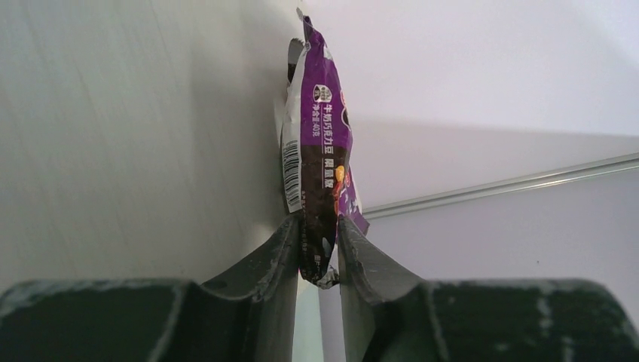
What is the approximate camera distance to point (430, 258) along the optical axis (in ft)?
2.828

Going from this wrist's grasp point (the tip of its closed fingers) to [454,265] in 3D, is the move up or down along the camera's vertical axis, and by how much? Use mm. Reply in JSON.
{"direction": "down", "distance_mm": 197}

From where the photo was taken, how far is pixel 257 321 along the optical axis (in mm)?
50

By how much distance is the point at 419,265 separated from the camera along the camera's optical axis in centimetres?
86.9

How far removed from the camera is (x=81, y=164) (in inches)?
3.29

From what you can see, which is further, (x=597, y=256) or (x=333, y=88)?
(x=597, y=256)

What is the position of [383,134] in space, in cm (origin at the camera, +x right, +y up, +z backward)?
(10.1, 7.8, -52.7)

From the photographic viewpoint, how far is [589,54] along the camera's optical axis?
0.382 m

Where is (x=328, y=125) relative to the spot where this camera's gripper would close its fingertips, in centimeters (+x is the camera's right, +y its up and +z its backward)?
(0.4, 4.2, 1.3)

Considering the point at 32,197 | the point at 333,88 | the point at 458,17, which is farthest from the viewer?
the point at 458,17

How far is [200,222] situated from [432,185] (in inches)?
29.93

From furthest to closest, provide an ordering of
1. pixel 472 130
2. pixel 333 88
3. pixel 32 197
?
1. pixel 472 130
2. pixel 333 88
3. pixel 32 197

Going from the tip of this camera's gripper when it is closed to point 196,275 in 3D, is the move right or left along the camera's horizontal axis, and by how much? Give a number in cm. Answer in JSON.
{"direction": "left", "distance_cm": 4.1}

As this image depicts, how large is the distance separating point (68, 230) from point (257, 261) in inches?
1.82

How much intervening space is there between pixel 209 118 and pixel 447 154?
0.577 m

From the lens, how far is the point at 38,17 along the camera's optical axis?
0.083 metres

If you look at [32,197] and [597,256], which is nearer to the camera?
[32,197]

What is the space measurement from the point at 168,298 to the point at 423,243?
91.1cm

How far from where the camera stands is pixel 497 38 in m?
0.343

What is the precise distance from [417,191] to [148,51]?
785mm

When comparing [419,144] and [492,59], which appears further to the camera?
[419,144]

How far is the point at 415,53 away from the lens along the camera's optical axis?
14.05 inches

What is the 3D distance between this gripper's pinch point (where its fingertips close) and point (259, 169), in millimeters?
39

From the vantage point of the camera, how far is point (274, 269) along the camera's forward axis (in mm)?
84

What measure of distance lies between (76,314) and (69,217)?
60mm

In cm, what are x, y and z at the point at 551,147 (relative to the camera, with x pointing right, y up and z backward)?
(45.9, 7.0, -64.0)

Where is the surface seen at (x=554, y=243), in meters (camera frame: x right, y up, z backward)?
(0.546, -0.144, -0.749)
